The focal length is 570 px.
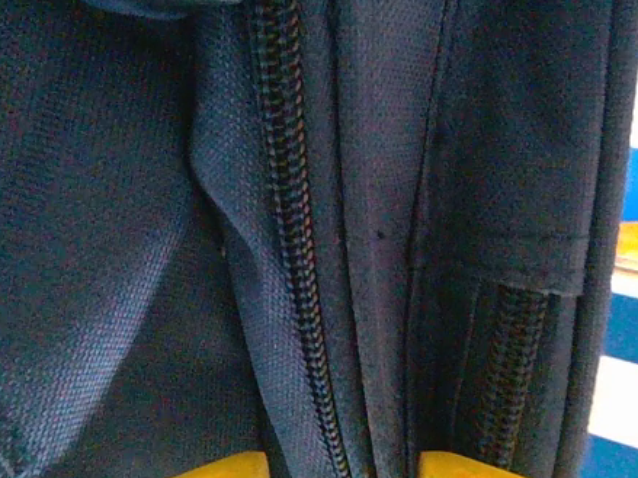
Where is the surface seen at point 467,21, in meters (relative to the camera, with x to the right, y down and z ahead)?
(0.023, -0.034, 0.090)

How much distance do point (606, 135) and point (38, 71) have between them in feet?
0.270

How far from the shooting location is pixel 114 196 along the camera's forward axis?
0.307 feet

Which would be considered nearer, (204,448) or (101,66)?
(101,66)

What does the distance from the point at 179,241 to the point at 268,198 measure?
0.075ft

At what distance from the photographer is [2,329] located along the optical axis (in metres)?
0.088

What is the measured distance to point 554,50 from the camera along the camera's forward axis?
0.280 ft

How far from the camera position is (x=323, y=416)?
0.303 ft

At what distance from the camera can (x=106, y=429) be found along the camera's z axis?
0.327ft

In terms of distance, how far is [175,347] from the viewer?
0.104 meters

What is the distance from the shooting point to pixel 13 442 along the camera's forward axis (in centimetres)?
9.0

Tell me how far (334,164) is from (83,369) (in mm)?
54

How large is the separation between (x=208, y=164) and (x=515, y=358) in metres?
0.058

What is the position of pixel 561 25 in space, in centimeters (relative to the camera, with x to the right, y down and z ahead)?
(3.6, -3.1, 8.4)

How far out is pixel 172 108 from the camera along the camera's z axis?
0.093m

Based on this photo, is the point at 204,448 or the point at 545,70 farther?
the point at 204,448

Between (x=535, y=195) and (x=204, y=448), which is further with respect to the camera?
(x=204, y=448)

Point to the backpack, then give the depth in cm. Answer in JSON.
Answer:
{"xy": [87, 212], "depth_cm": 9.2}
